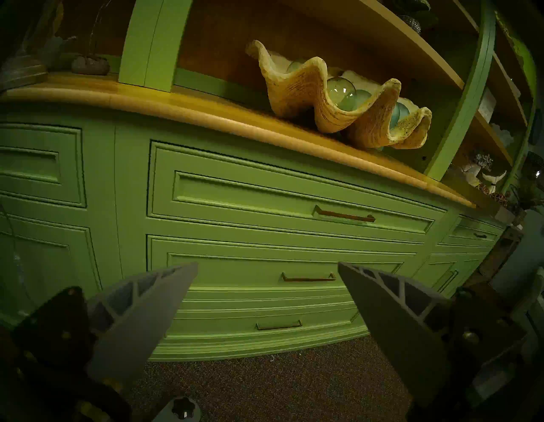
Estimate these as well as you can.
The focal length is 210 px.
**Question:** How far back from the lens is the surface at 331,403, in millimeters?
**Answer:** Close to 641 millimetres.

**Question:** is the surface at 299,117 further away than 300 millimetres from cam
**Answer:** Yes.

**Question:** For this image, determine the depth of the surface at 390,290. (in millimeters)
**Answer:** It's about 73 millimetres away.

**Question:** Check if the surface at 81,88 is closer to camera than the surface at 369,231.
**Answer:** Yes.

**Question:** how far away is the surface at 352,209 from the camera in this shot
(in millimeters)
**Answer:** Looks like 465 millimetres.

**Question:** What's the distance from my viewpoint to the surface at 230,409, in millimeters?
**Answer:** The camera is 553 millimetres from the surface at 230,409.

